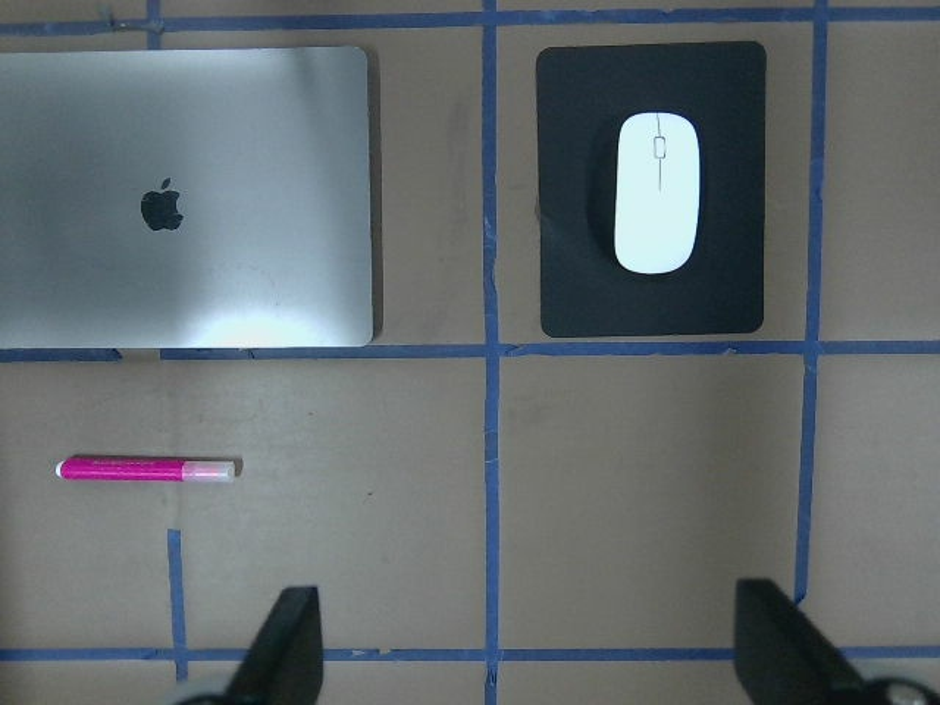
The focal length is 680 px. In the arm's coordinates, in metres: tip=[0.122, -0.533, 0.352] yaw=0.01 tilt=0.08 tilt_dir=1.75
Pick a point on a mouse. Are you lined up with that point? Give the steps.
Mouse: pixel (657, 190)
Where the gripper would land: (497, 414)
Gap right in the image ≈ 0.116 m
Gap up in the image ≈ 0.159 m
Image right, in the arm's axes = (cos(yaw), sin(yaw)) = (cos(0.01), sin(0.01)) = (1.000, 0.010)
Image up, in the arm's axes = (-sin(yaw), cos(yaw)) = (-0.010, 1.000)
Move = gap right * image right + gap up * image up = 0.116 * (1.000, 0.010) + 0.159 * (-0.010, 1.000) = (0.114, 0.160) m
New position = tip + move = (0.122, -0.533) + (0.114, 0.160) = (0.236, -0.373) m
Length of the move = sqrt(0.114^2 + 0.160^2) = 0.196 m
Lined up (within 0.02 m)? 0.196 >= 0.02, so no
